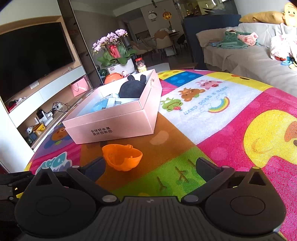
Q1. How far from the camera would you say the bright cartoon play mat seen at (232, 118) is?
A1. Somewhere near 0.202 m.

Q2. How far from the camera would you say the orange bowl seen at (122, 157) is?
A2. Somewhere near 0.196 m.

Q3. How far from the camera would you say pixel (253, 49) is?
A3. Somewhere near 0.829 m.

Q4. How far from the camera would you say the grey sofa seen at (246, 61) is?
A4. Somewhere near 0.675 m.

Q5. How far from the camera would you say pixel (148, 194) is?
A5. Somewhere near 0.151 m.

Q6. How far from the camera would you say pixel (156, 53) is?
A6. Somewhere near 4.111 m.

